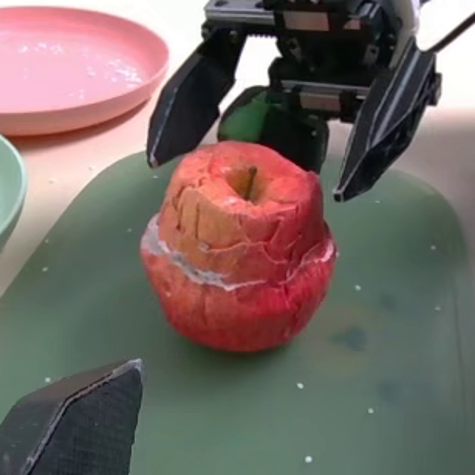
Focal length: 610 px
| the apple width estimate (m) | 0.067 |
